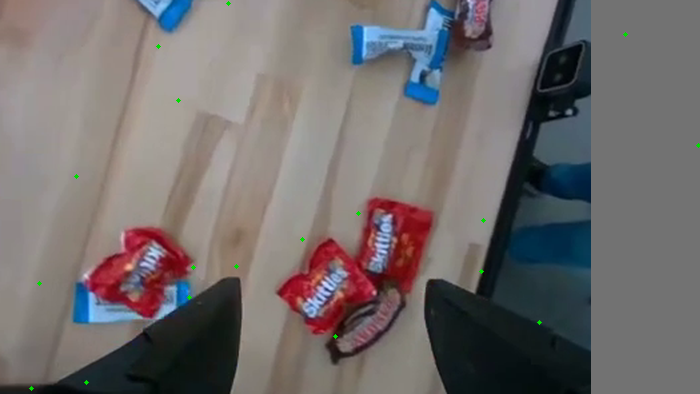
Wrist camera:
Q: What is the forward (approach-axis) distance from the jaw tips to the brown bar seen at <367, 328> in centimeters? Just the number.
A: 24.0
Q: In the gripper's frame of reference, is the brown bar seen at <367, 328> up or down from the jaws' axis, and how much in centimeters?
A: 16.9 down
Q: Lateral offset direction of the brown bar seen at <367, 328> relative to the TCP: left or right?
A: right
